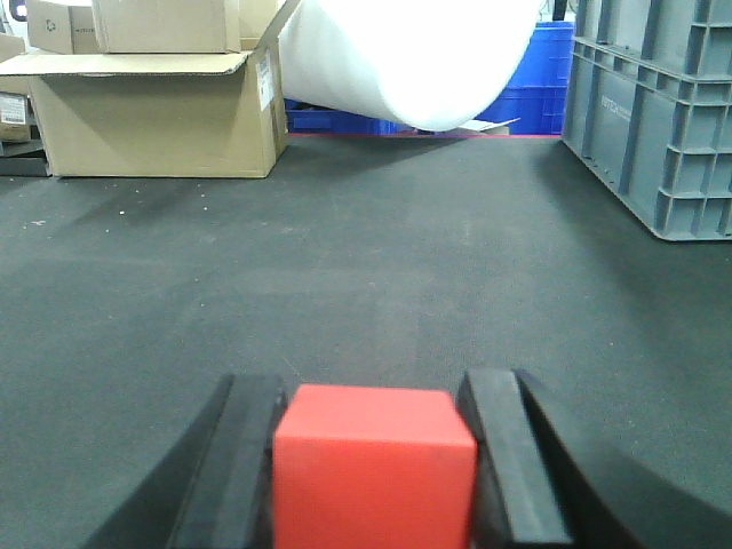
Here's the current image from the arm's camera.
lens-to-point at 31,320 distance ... 68.8 centimeters.
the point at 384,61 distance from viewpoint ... 109.3 centimeters.
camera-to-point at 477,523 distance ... 8.5 centimeters.
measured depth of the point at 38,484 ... 46.0 centimeters.
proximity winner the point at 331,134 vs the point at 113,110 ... The point at 113,110.
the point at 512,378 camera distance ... 10.2 centimeters.
